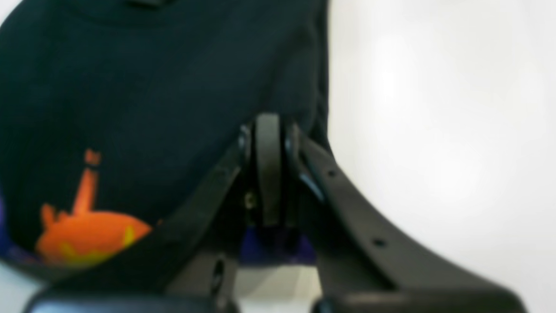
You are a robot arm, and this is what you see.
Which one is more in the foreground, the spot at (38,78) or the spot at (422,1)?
spot at (38,78)
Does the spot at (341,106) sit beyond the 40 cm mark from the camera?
No
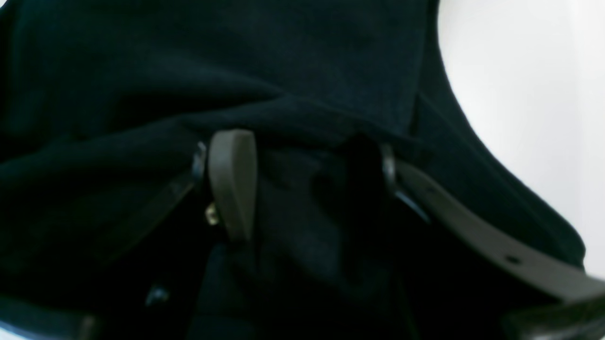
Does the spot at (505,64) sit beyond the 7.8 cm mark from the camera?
Yes
